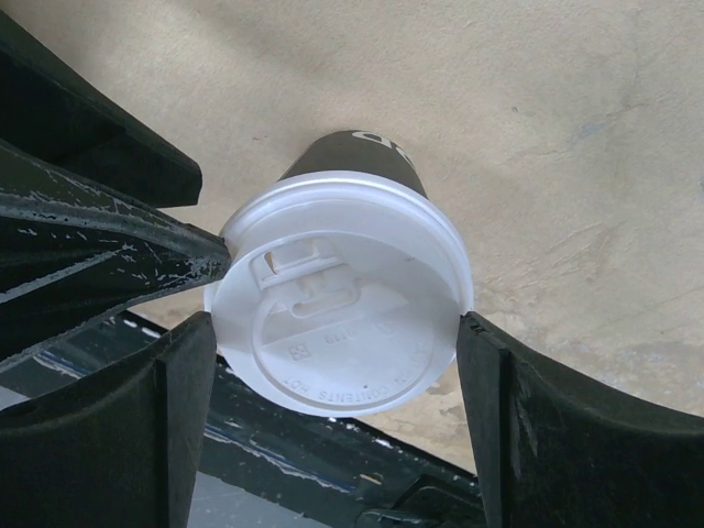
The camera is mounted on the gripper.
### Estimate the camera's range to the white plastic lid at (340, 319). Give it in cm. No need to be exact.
around 15 cm

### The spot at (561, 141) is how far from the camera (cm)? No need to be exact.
around 23 cm

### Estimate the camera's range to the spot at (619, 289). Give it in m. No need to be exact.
around 0.27 m

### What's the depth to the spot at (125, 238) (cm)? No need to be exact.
around 11 cm

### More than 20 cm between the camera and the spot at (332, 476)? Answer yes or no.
yes

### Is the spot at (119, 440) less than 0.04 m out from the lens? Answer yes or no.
no

